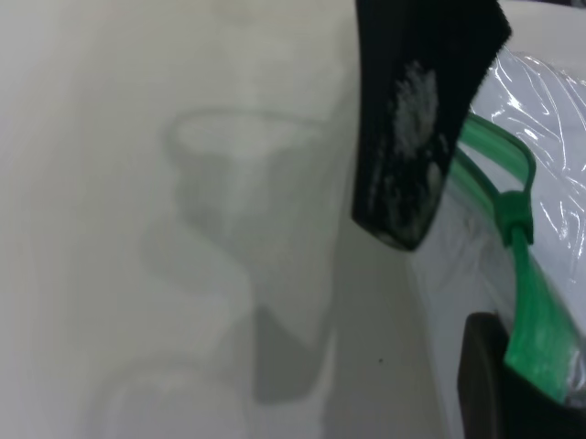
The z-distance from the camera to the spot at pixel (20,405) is 19.4 cm.
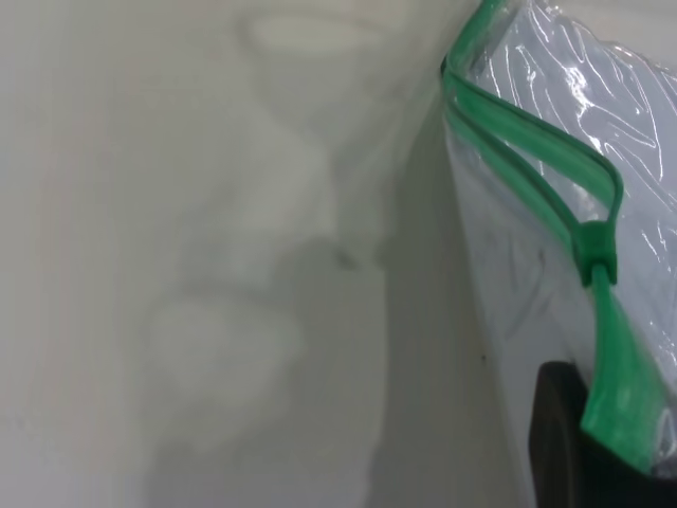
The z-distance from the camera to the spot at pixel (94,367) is 20.8 cm.
